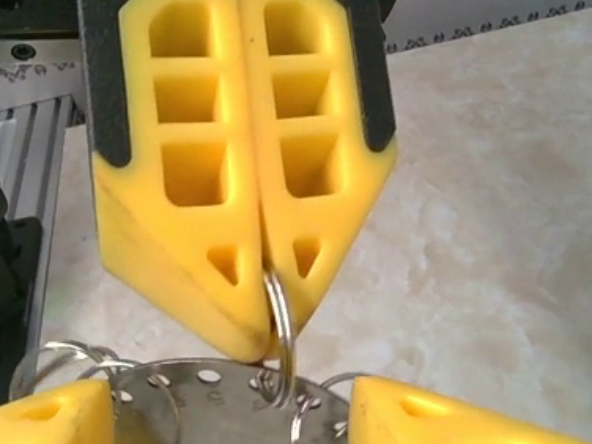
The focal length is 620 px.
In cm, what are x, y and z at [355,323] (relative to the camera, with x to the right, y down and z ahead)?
(4.0, 7.1, 44.8)

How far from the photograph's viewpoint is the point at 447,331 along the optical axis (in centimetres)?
43.7

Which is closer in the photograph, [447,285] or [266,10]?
[266,10]

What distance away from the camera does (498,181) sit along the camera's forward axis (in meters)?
0.53

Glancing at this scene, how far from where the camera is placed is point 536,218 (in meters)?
0.50

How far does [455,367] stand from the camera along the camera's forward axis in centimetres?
41.7

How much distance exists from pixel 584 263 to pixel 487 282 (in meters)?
0.07

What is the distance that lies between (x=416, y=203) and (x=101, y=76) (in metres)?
0.45

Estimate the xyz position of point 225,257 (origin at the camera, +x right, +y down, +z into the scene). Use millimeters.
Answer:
(-11, 6, 98)

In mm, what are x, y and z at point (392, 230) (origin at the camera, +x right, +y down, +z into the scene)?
(76, 6, 506)

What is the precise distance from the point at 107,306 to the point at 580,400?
0.33 m

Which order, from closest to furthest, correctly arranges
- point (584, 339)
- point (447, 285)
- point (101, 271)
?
point (584, 339), point (447, 285), point (101, 271)

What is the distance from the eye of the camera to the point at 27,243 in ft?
1.74

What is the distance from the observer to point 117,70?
0.309 ft

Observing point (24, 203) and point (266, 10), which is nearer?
point (266, 10)

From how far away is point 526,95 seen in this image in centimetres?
61.1

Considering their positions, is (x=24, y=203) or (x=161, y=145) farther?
(x=24, y=203)

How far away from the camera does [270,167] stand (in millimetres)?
100

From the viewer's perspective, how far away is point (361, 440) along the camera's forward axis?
0.09 metres

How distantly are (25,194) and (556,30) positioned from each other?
58.5 cm

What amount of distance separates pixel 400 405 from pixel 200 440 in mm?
50

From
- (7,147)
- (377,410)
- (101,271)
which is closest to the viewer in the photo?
(377,410)
